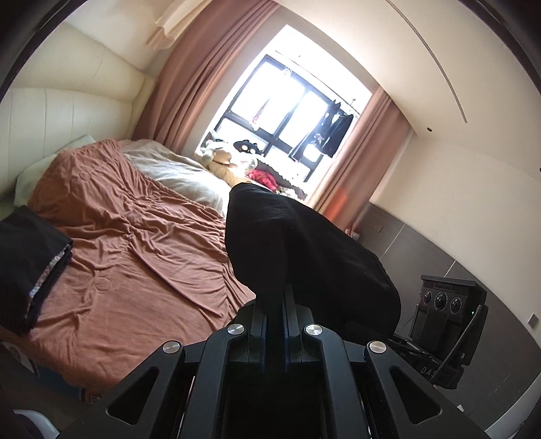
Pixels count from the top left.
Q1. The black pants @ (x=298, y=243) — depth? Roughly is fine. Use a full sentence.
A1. The camera is separated from the black pants @ (x=298, y=243) by 13 cm.

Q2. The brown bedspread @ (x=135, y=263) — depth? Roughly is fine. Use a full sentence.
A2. The camera is separated from the brown bedspread @ (x=135, y=263) by 54 cm.

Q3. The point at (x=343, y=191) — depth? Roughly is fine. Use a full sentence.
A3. The camera is separated from the point at (x=343, y=191) by 205 cm.

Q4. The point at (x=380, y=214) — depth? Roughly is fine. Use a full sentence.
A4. The camera is separated from the point at (x=380, y=214) by 209 cm.

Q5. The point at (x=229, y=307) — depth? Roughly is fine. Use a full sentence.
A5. The camera is separated from the point at (x=229, y=307) by 64 cm.

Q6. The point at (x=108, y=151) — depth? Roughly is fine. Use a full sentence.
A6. The camera is separated from the point at (x=108, y=151) by 68 cm.

